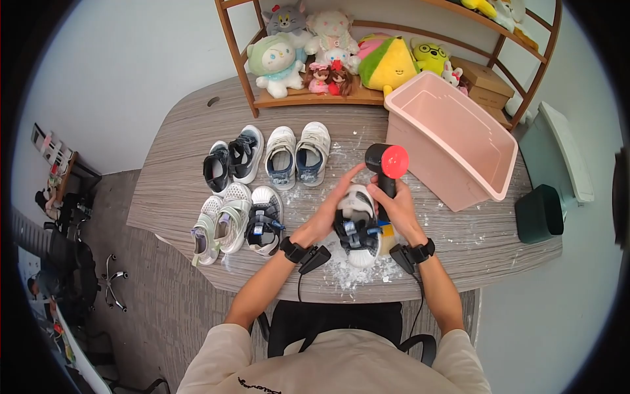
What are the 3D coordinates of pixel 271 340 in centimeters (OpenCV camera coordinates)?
(-17.1, 49.1, 55.5)

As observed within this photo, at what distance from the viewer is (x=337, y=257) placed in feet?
1.432

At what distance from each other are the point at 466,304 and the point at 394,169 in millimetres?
1301

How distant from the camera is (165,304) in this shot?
104.8 cm

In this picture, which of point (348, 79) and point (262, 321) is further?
point (262, 321)

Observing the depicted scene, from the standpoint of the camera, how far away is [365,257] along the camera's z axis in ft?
1.290

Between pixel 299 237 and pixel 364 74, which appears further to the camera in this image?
pixel 364 74

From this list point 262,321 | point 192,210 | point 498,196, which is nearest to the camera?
point 498,196

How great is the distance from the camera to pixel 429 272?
1.131ft

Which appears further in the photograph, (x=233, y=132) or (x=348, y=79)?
(x=233, y=132)

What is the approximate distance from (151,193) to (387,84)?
870 mm

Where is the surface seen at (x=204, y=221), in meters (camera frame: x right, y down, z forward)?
(-0.277, 0.056, 0.421)

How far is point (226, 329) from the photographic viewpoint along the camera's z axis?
26.8cm

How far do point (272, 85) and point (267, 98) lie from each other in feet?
0.175

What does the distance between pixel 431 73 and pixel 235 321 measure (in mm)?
715

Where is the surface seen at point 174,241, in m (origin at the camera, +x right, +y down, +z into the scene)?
(-0.438, 0.129, 0.477)

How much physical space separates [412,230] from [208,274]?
487mm

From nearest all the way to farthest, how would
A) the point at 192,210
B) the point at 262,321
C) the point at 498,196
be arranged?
the point at 498,196 → the point at 192,210 → the point at 262,321

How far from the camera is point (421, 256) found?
0.352 meters

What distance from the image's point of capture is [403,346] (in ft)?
1.641

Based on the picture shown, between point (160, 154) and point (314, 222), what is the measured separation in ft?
2.335

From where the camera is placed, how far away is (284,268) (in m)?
0.363

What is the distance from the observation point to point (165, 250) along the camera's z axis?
1.213 meters
